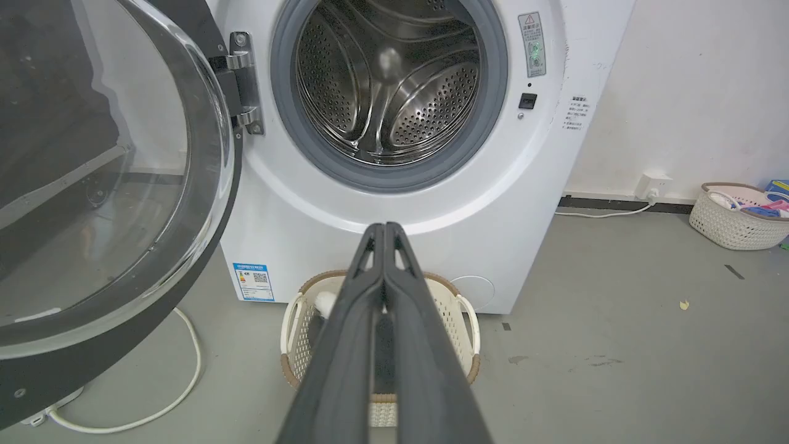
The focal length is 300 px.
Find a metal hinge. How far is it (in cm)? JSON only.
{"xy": [245, 105], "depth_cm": 43.3}
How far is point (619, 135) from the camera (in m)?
0.982
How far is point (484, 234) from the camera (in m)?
0.542
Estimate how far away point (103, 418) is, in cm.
47.3
